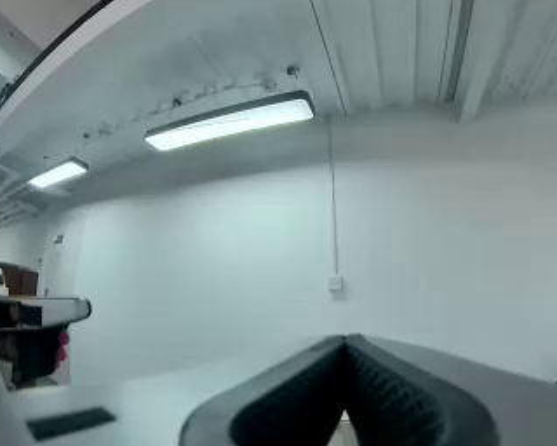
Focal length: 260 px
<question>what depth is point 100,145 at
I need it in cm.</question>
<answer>From the lens, point 100,145 is about 256.3 centimeters away.</answer>
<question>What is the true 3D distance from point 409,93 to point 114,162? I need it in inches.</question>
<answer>The actual distance between point 409,93 and point 114,162 is close to 126.4 inches.</answer>
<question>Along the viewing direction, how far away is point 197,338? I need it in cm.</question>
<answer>Point 197,338 lies at roughly 195.3 centimeters from the camera.</answer>
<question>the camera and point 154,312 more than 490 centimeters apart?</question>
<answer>no</answer>
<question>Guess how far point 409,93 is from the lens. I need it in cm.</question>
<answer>Point 409,93 appears at a camera distance of 162.2 centimeters.</answer>
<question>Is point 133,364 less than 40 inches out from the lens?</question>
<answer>no</answer>
